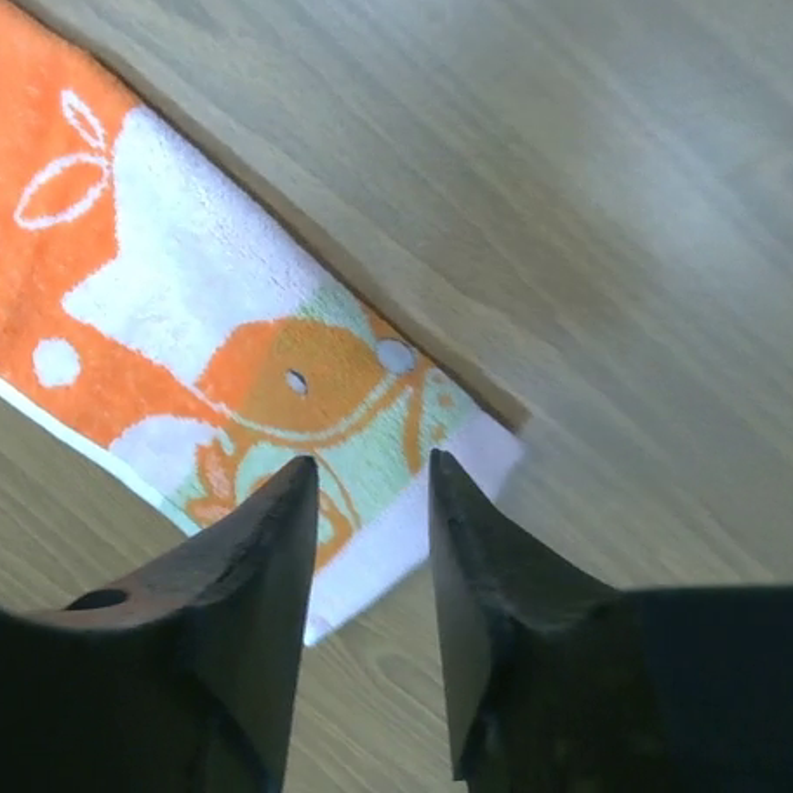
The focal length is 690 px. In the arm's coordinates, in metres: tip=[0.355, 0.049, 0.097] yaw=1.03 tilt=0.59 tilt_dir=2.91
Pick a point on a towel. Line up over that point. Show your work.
Towel: at (28, 218)
Spot straight below the gripper: (427, 369)
Offset right in the image ≈ -0.134 m
Offset up in the image ≈ 0.047 m
Image right, in the arm's axes = (cos(yaw), sin(yaw)) = (cos(1.03), sin(1.03)) = (0.515, 0.857)
Image up, in the arm's axes = (-sin(yaw), cos(yaw)) = (-0.857, 0.515)
Move = offset right × image right + offset up × image up = -0.134 × (0.515, 0.857) + 0.047 × (-0.857, 0.515) = (-0.109, -0.091) m
Goal = tip + move = (0.355, 0.049) + (-0.109, -0.091) = (0.246, -0.042) m
Distance to move = √((-0.109)² + (-0.091)²) = 0.142 m
Lined up before the move (within 0.02 m)? 0.142 ≥ 0.02, so no
